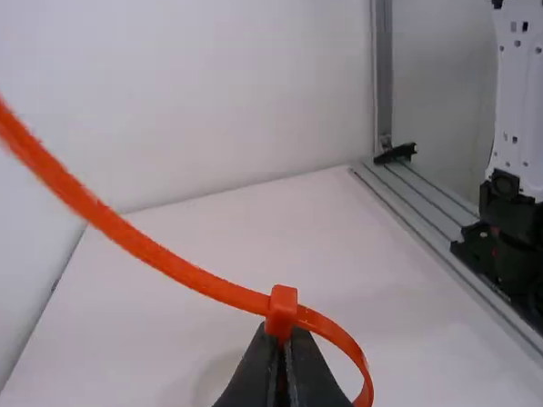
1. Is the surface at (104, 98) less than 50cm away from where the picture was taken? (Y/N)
N
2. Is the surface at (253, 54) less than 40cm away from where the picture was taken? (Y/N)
N
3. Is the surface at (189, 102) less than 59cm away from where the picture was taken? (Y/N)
N
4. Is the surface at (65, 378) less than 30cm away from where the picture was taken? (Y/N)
N
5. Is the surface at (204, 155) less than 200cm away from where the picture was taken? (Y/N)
Y
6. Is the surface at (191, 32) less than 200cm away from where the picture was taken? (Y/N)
Y
